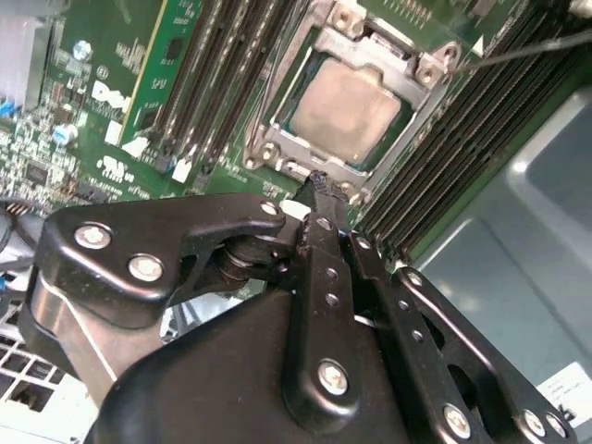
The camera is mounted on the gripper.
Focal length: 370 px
Operator: How far back from the lens is the cpu cover at 427,73?
A) 30.6 cm
B) 16.7 cm
Robot: B) 16.7 cm
Operator: How far back from the lens is the spot at 462,370?
A) 9.9 cm
B) 18.8 cm
Robot: A) 9.9 cm
Operator: How far back from the lens is the spot at 107,334?
A) 6.4 cm
B) 11.5 cm
C) 20.8 cm
Robot: A) 6.4 cm
Operator: How far back from the lens is the spot at 391,375?
A) 7.8 cm
B) 3.9 cm
C) 5.5 cm
D) 2.7 cm
Robot: A) 7.8 cm
Operator: How far back from the lens is the spot at 139,88?
A) 14.6 cm
B) 9.7 cm
Robot: A) 14.6 cm
Operator: How far back from the lens is the spot at 125,254?
A) 6.9 cm
B) 4.0 cm
Robot: A) 6.9 cm
